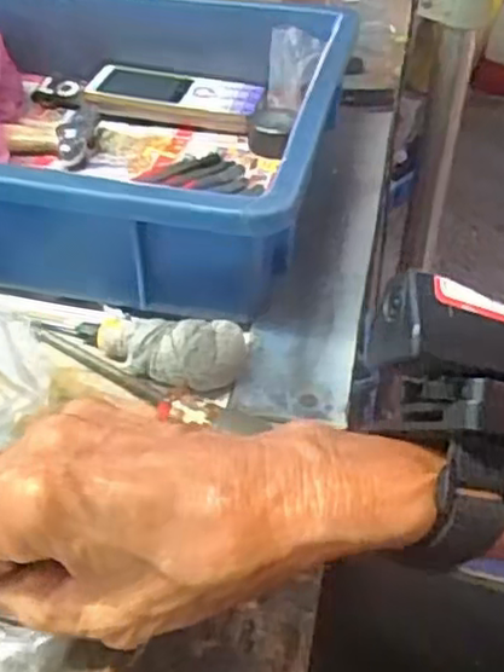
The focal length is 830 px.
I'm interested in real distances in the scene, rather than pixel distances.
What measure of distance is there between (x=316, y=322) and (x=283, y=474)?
175 millimetres

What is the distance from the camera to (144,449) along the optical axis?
238 mm

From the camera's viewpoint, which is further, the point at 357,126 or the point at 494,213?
the point at 494,213

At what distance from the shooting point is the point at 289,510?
0.233 metres

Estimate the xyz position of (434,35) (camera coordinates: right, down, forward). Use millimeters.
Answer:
(172, -283, 766)

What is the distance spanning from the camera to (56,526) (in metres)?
0.221

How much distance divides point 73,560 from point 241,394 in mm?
160

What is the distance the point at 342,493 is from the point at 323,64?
30.3 cm

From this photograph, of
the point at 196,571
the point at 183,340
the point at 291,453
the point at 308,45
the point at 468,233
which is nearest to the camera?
the point at 196,571

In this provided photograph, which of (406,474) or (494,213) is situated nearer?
(406,474)

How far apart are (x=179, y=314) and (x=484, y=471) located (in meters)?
0.201

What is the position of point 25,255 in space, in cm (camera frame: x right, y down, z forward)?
(-10.9, -3.9, 40.2)

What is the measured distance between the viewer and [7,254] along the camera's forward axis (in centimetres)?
40.2

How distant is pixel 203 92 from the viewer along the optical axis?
0.574 m

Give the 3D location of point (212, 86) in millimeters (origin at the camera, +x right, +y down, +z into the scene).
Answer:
(-28, -176, 580)

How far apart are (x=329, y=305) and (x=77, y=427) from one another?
0.656 feet

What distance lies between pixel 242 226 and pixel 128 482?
149 millimetres

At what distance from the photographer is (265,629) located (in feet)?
0.920

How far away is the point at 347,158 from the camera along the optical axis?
548mm

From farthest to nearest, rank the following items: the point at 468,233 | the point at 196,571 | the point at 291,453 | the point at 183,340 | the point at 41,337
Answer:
the point at 468,233 → the point at 41,337 → the point at 183,340 → the point at 291,453 → the point at 196,571

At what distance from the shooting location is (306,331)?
0.400 m

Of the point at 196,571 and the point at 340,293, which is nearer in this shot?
the point at 196,571

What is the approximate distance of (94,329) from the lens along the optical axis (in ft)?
1.294
